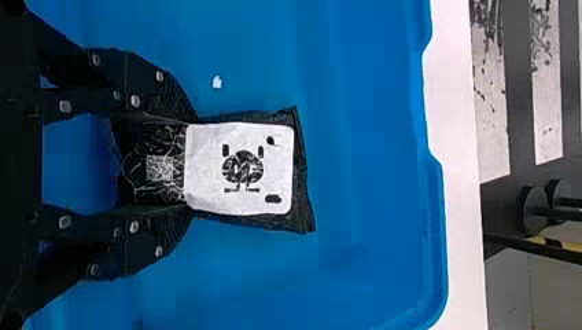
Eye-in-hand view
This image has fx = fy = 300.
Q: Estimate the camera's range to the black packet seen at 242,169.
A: 19.3 cm
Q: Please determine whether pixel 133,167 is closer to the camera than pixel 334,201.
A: yes
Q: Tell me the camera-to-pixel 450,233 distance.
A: 34.3 cm
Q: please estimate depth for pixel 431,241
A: 21.9 cm
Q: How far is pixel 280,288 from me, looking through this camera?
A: 24.5 cm
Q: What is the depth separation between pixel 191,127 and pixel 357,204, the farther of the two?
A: 7.4 cm
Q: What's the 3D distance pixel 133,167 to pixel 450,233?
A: 33.4 cm
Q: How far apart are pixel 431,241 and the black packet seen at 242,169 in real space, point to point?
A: 14.8 cm
